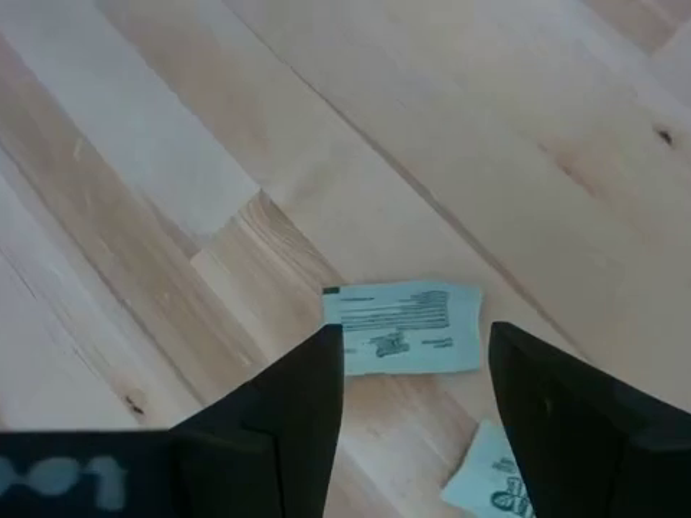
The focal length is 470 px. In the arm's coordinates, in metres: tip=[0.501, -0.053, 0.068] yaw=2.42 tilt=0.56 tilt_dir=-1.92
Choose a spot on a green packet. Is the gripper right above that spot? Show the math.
Green packet: pixel (402, 328)
Spot straight below the gripper: (446, 343)
Error right in the picture ≈ -0.016 m
Error up in the picture ≈ 0.005 m
Picture right, in the arm's axes = (cos(yaw), sin(yaw)) = (cos(2.42), sin(2.42)) = (-0.751, 0.661)
Picture up, in the arm's axes = (-sin(yaw), cos(yaw)) = (-0.661, -0.751)
Move = error right × picture right + error up × picture up = -0.016 × (-0.751, 0.661) + 0.005 × (-0.661, -0.751) = (0.009, -0.014) m
New position = tip + move = (0.501, -0.053) + (0.009, -0.014) = (0.510, -0.067) m
Distance to move = √(0.009² + (-0.014)²) = 0.017 m
Lined up (within 0.02 m)? 0.017 < 0.02, so yes
